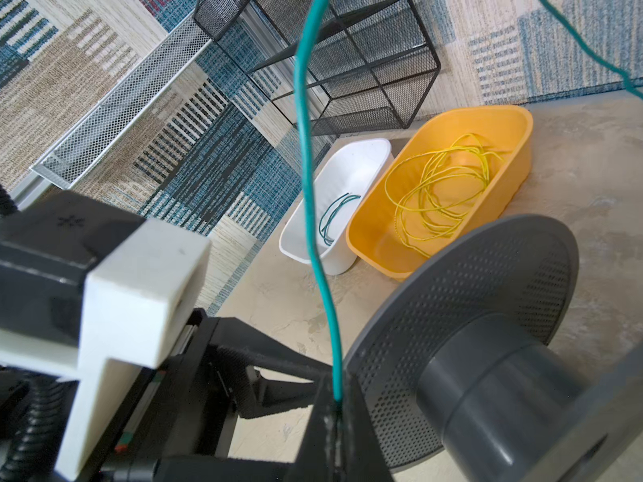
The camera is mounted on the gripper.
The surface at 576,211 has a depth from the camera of 10.4 in.
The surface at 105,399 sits 3.8 in from the camera.
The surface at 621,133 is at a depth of 10.8 in.
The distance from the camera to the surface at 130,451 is 4.2 in.
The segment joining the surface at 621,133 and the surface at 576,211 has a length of 4.0 in.
